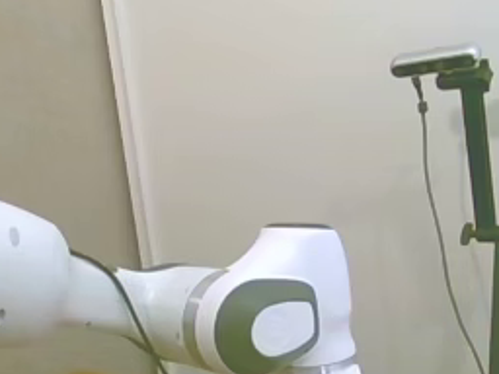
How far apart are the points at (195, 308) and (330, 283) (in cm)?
13.0
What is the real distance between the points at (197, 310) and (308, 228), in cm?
12.9
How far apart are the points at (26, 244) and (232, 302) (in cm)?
19.6
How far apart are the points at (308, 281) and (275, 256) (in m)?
0.038
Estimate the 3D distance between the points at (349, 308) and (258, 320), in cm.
12.4
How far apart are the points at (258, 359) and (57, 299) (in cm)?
19.2
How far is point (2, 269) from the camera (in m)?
0.497
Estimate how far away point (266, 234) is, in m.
0.702
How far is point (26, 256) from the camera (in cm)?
50.9
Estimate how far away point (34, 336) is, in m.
0.534
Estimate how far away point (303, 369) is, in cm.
70.7
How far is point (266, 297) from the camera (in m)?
0.640
